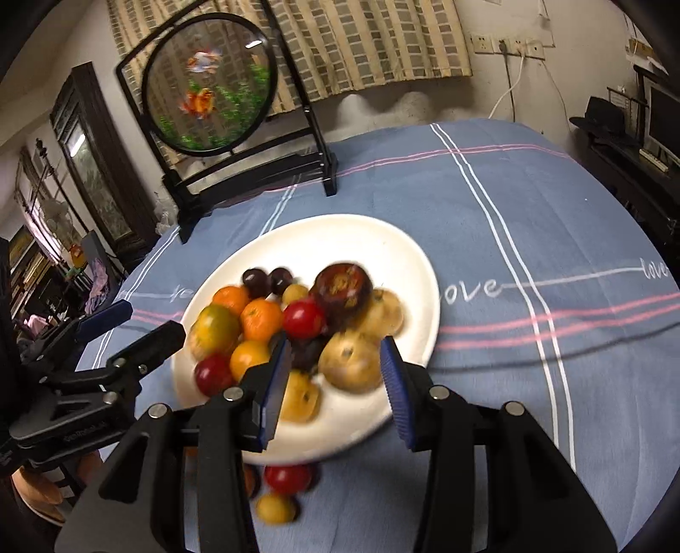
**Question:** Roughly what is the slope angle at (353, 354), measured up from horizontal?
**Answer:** about 2 deg

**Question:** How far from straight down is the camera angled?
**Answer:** about 47 deg

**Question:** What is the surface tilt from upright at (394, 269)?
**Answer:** about 54 deg

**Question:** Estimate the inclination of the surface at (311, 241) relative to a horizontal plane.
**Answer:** about 30 deg

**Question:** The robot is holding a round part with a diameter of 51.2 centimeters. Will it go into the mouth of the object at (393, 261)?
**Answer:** no

